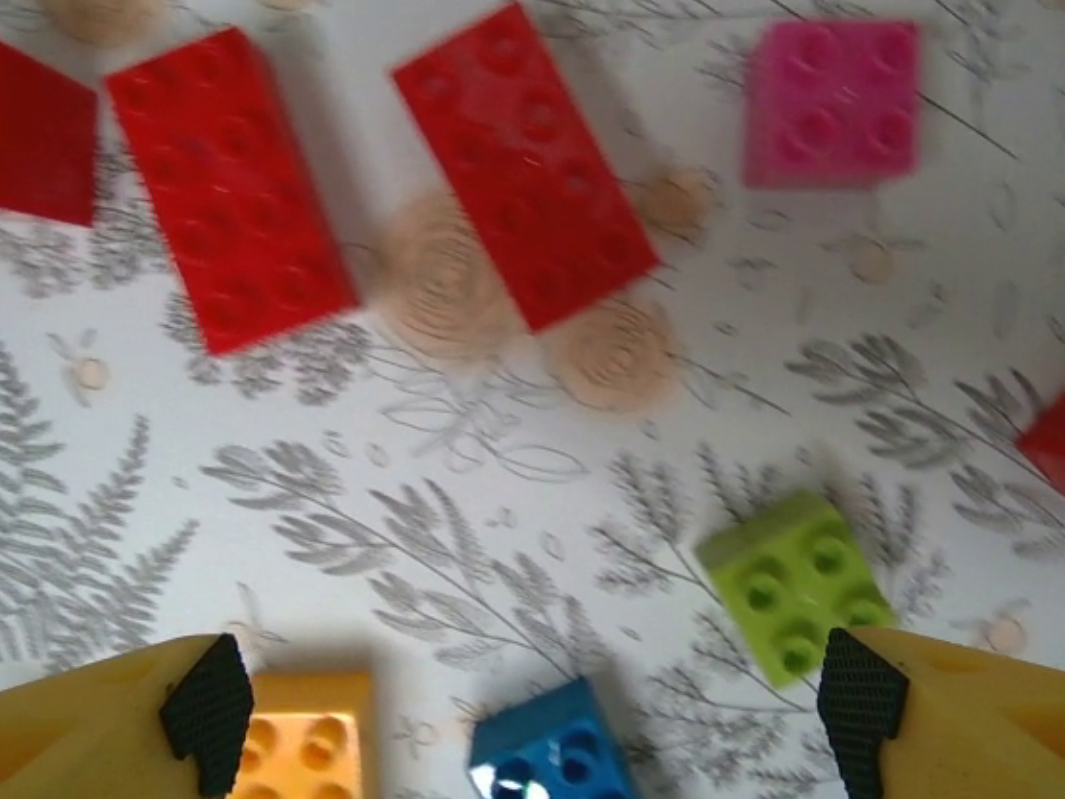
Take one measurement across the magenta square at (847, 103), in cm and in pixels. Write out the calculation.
Physical size ≈ 3.5 cm
Edges: (747, 103), (918, 103)
Size in the image = 918 - 747 = 171 px
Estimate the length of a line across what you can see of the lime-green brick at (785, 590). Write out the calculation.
Physical size ≈ 3.2 cm
Edges: (734, 620), (861, 548)
Size in the image = √((861 - 734)² + (620 - 548)²) = 146 px
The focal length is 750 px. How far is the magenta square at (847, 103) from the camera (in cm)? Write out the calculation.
Distance = focal length · physical size / size in the image = 750 · 3.5 / 171 = 15.4 cm
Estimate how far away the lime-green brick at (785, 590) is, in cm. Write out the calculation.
Distance = focal length · physical size / size in the image = 750 · 3.2 / 146 = 16.4 cm
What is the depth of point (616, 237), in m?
0.158
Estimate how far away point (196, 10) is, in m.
0.173
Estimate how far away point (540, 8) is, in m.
0.173
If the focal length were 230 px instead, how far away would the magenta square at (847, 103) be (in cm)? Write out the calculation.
Distance = focal length · physical size / size in the image = 230 · 3.5 / 171 = 4.7 cm
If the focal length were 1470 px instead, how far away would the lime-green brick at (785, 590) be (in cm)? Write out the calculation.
Distance = focal length · physical size / size in the image = 1470 · 3.2 / 146 = 32.2 cm
